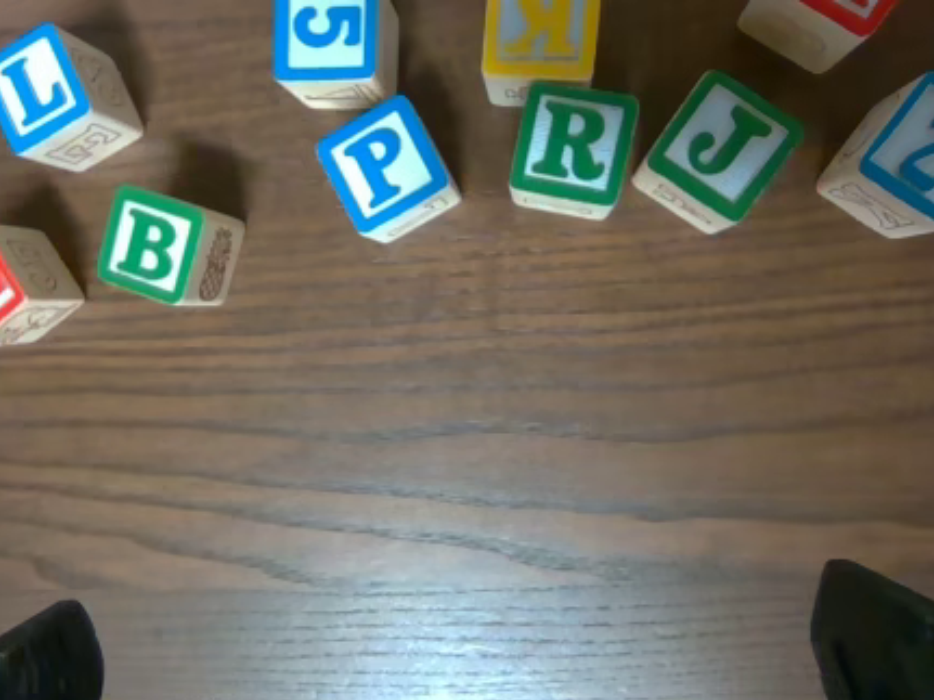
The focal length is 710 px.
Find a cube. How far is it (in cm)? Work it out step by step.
Position in the image: (722, 150)
Opposite edges: (670, 122), (764, 187)
Apparent size = sqrt((764 - 670)^2 + (187 - 122)^2) = 114 px
Real size: about 3.0 cm
Depth = focal length * real size / apparent size = 710 * 3.0 / 114 = 18.7 cm
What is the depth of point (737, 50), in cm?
20.7
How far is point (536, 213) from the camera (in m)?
0.222
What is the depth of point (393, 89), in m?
0.219
